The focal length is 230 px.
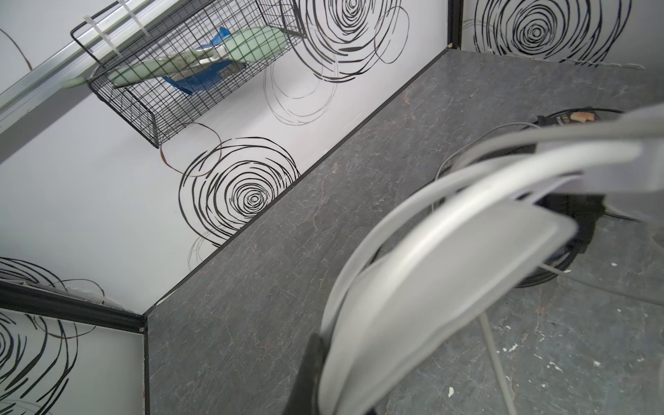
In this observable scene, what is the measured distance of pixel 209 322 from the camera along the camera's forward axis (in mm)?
509

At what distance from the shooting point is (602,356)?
27.1 centimetres

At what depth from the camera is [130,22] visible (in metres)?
0.34

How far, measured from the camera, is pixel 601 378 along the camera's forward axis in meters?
0.26

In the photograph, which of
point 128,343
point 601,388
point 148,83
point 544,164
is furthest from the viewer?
point 128,343

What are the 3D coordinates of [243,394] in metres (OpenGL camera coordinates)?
(-0.150, -0.299, -0.403)

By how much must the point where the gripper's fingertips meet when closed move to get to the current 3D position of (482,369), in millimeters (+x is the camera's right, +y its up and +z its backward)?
(202, -144, -210)

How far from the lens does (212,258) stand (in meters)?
0.61

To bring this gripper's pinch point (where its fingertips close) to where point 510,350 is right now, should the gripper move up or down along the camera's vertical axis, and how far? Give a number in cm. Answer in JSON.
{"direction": "down", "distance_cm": 12.0}

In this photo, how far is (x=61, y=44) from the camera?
0.34m

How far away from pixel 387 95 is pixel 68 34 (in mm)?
678

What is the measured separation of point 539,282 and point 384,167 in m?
0.34

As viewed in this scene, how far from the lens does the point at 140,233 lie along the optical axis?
0.54m

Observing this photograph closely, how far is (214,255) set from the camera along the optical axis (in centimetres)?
64.4

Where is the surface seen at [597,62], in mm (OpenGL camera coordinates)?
(596, 310, -515)

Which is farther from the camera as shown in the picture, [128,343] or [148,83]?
[128,343]

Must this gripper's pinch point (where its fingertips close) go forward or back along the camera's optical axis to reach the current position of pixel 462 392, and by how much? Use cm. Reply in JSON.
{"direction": "forward", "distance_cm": 20.5}

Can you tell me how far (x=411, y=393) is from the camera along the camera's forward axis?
318 mm

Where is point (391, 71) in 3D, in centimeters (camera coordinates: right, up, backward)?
(18.0, 38.0, -67.3)

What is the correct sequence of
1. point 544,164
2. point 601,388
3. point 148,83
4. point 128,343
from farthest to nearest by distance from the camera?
point 128,343 > point 148,83 > point 601,388 > point 544,164

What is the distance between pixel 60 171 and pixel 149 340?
1.258 ft

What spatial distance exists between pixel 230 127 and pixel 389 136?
390mm

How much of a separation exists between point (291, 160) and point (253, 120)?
0.14 m

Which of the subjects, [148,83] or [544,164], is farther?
[148,83]

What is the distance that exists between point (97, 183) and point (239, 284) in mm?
336

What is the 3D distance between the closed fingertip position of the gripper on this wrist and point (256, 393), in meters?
0.41

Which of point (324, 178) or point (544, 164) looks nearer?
point (544, 164)
